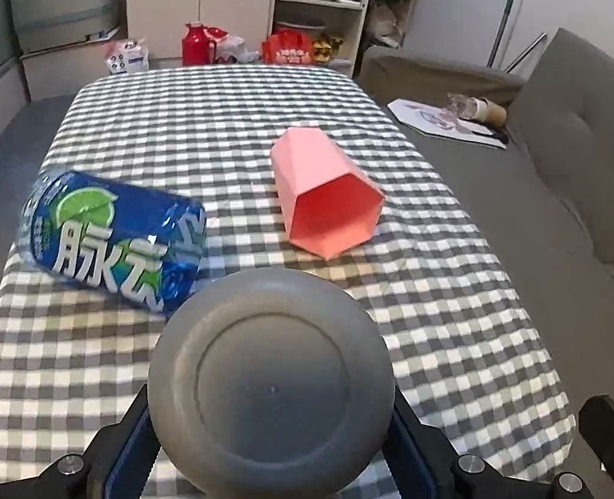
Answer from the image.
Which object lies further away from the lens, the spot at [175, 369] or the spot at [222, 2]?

spot at [222, 2]

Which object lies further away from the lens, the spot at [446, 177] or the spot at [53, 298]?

spot at [446, 177]

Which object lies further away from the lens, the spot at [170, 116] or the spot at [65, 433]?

spot at [170, 116]

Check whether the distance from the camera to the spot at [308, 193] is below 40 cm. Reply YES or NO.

YES

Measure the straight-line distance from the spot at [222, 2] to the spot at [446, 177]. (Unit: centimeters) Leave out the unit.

141.8

